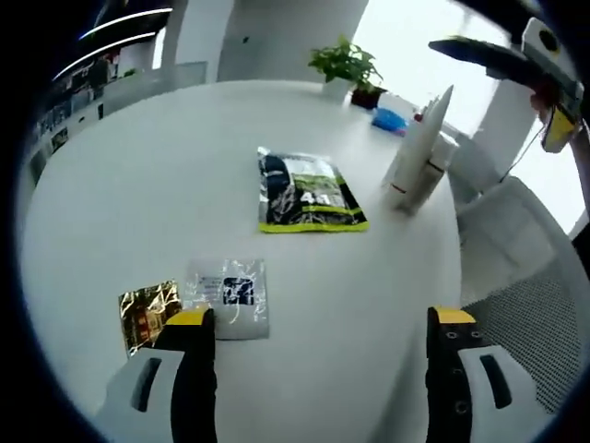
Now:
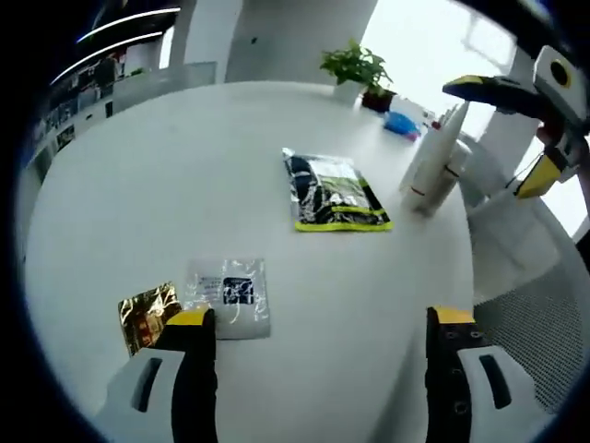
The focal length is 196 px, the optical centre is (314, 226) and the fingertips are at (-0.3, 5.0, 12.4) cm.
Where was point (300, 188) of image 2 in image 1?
[271, 187]
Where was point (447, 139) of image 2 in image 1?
[429, 132]
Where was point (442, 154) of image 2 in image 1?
[423, 148]
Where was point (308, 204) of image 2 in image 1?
[278, 204]
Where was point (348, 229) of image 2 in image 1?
[320, 229]
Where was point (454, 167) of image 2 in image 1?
[437, 161]
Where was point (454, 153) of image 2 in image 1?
[436, 146]
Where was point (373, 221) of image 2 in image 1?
[348, 220]
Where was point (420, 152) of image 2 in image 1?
[402, 147]
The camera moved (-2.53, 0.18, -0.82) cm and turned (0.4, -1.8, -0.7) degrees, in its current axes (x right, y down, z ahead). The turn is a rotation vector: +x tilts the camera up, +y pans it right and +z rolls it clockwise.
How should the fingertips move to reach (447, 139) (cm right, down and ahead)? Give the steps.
In image 1: (429, 132)
Lens distortion: too large to triangulate
Depth by eye ≈ 17.7 cm
Right of the camera ≈ 15.9 cm
Down from the camera ≈ -10.4 cm
From the fingertips = (right, down, depth) - fingertips = (15.9, -10.4, 17.7) - (-0.3, 5.0, 12.4) = (16.2, -15.4, 5.3) cm
Between the fingers? no
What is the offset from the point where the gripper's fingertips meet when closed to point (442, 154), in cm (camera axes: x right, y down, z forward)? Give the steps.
In image 1: (423, 148)
Lens distortion: too large to triangulate
Depth by eye ≈ 19.3 cm
Right of the camera ≈ 15.8 cm
Down from the camera ≈ -8.9 cm
From the fingertips = (right, down, depth) - fingertips = (15.8, -8.9, 19.3) - (-0.3, 5.0, 12.4) = (16.1, -13.9, 6.9) cm
Between the fingers? no
